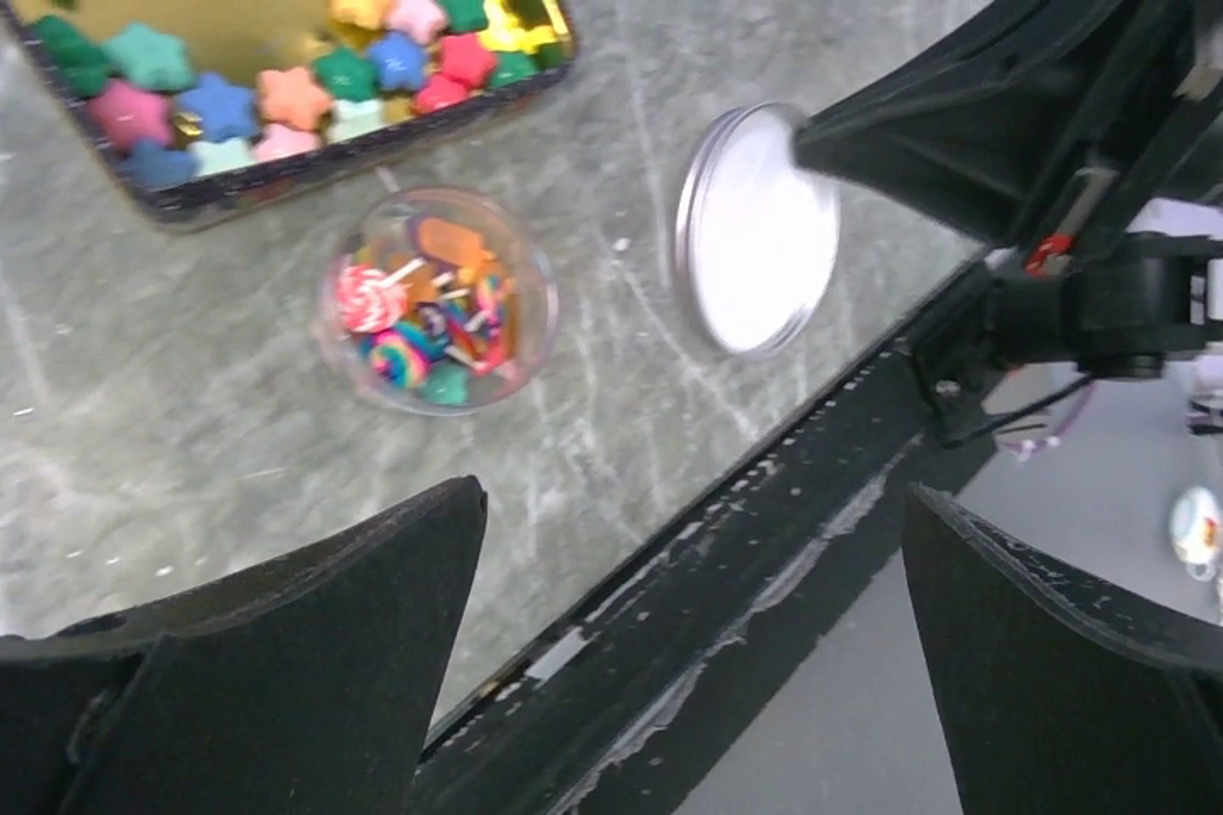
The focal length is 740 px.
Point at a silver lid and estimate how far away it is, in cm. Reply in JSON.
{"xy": [758, 216], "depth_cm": 24.5}
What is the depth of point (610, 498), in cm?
36.7
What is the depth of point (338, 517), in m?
0.295
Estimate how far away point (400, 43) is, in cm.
29.4
